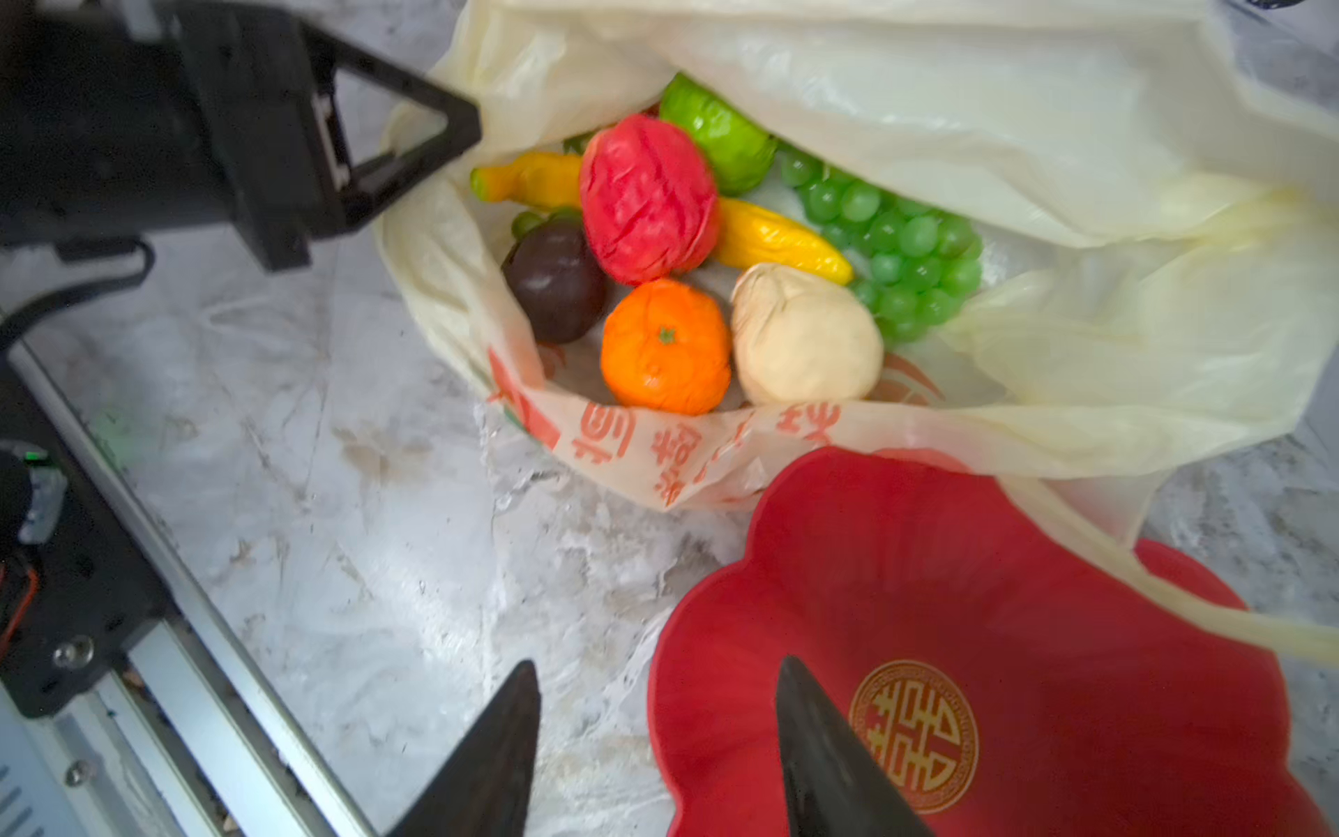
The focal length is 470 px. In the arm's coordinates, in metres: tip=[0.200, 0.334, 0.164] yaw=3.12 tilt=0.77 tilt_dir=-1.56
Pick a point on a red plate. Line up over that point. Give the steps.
Red plate: pixel (1039, 704)
Where the gripper would land: (670, 629)
Gap right in the picture ≈ 0.174 m
Gap up in the picture ≈ -0.034 m
Picture right, in the arm's axes = (cos(yaw), sin(yaw)) = (cos(3.12), sin(3.12)) = (-1.000, 0.022)
Picture up, in the arm's axes = (-sin(yaw), cos(yaw)) = (-0.022, -1.000)
Move = gap right * picture right + gap up * picture up = 0.174 * (-1.000, 0.022) + (-0.034) * (-0.022, -1.000) = (-0.173, 0.038) m
Target = tip + move = (0.200, 0.334) + (-0.173, 0.038) = (0.027, 0.372) m
Length of the move = sqrt((-0.173)^2 + 0.038^2) = 0.177 m
Lined up to begin with (within 0.02 m)? 0.177 >= 0.02, so no
